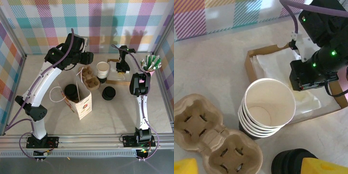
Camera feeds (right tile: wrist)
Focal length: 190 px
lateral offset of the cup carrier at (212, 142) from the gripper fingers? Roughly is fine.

3 in to the left

